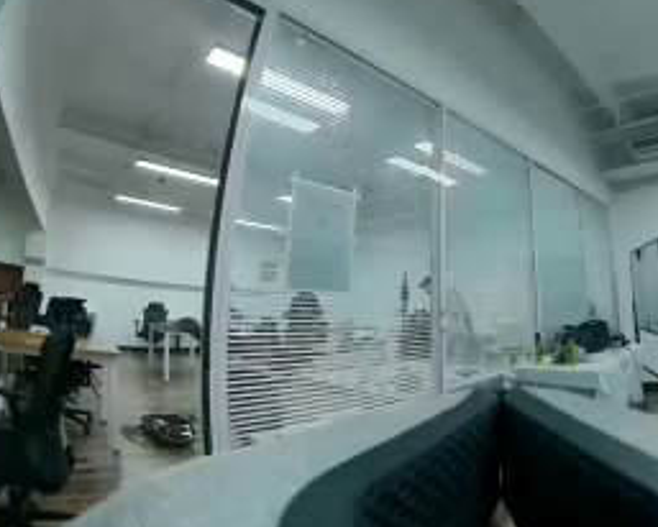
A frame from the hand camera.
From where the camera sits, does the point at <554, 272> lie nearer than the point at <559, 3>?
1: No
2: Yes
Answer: 1
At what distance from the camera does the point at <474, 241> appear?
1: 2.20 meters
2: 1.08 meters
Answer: 1
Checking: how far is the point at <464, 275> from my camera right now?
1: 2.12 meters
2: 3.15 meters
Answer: 1
